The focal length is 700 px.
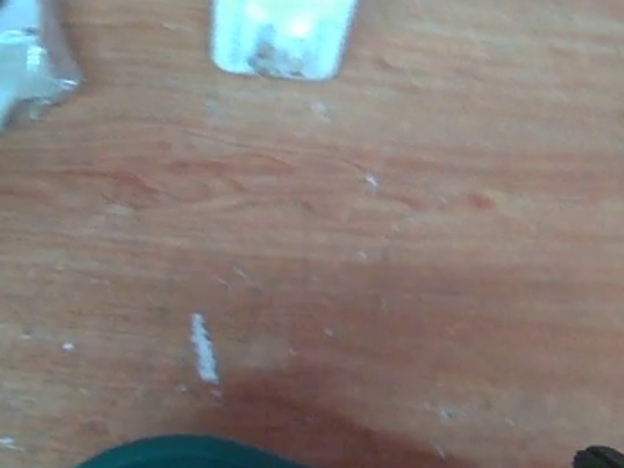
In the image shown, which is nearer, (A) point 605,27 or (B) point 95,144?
(B) point 95,144

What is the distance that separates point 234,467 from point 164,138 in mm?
166

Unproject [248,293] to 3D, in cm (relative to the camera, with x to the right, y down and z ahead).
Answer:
(-2.5, 2.3, 27.0)

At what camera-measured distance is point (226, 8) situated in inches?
11.25

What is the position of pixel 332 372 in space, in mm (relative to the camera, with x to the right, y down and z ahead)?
(7, 51, 261)

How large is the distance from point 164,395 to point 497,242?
151 millimetres

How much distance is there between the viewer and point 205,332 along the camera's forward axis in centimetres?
25.9

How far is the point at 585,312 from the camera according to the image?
11.44 inches

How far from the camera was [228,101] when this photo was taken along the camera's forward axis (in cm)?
31.4

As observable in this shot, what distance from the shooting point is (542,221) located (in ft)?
1.014

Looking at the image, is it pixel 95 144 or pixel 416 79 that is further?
pixel 416 79

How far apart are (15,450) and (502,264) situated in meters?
0.201

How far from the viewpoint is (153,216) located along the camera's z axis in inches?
11.02

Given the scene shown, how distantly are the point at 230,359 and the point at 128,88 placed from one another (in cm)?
13.5

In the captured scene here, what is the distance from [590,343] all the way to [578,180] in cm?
7.7

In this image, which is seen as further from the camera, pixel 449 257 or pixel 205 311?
pixel 449 257

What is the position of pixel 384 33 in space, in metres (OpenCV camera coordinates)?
(0.035, -0.098, 0.349)

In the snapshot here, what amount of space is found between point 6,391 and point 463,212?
197mm

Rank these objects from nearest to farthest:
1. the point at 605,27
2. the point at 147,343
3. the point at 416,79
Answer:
1. the point at 147,343
2. the point at 416,79
3. the point at 605,27

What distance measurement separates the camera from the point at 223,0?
0.282 meters

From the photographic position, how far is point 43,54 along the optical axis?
27.0 centimetres

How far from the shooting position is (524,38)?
36.2cm

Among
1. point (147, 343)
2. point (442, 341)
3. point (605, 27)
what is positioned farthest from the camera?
point (605, 27)
